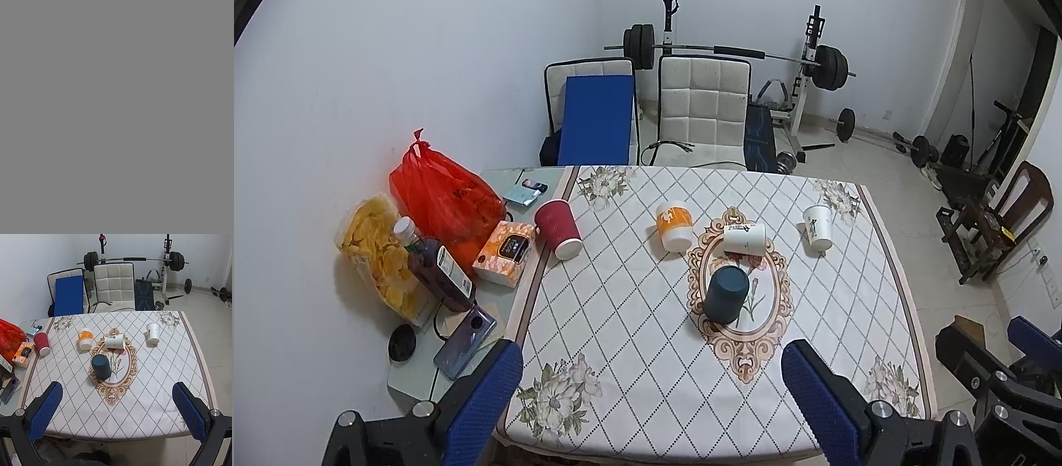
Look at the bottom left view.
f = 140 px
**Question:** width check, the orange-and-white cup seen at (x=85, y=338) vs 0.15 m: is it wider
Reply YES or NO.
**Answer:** NO.

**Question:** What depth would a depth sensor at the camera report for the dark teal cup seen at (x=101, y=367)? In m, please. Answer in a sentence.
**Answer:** Looking through the camera, the dark teal cup seen at (x=101, y=367) is about 0.509 m away.

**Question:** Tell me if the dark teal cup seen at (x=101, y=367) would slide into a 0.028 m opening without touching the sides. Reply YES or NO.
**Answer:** NO.

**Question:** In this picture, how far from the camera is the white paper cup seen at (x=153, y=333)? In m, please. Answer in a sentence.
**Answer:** Seen from the camera, the white paper cup seen at (x=153, y=333) lies at a depth of 0.649 m.

